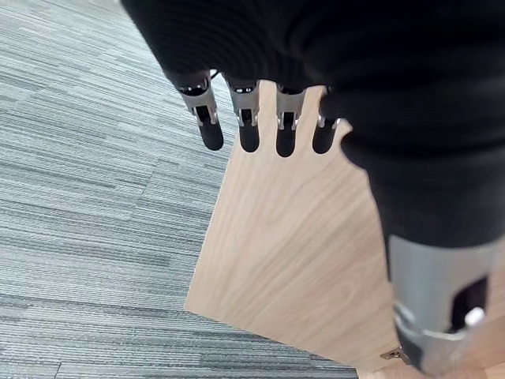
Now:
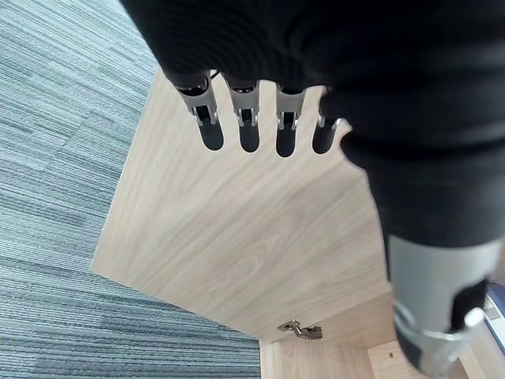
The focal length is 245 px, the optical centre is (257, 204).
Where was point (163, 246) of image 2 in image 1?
[253, 279]
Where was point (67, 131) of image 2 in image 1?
[142, 180]
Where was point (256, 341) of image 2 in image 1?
[353, 370]
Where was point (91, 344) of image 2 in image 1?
out of view
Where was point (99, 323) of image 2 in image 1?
[198, 361]
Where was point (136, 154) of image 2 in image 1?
[226, 192]
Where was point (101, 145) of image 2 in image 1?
[171, 188]
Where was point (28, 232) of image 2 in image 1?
[125, 278]
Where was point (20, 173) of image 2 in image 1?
[111, 225]
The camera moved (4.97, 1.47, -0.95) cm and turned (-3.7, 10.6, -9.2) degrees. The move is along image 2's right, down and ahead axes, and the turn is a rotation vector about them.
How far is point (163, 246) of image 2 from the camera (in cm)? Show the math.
Match in image 1: (253, 279)
Lens distortion: small
Without the rotation = (253, 279) rotated by (3.7, -10.6, 9.2) degrees = (197, 258)
Shift in x = 197 - 163 = 34 px
Pixels from centre = 197 - 257 = -60 px
Depth = (focal length × move right - pixels from centre × move ahead) / shift = (245 × 4.97 - (-60) × (-0.95)) / 34 = (1217.65 - 57) / 34 = 1160.65 / 34 = 34.1 cm
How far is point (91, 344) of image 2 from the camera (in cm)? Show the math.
Match in image 1: out of view, so can't triangulate
Estimated depth ≈ 40.7 cm
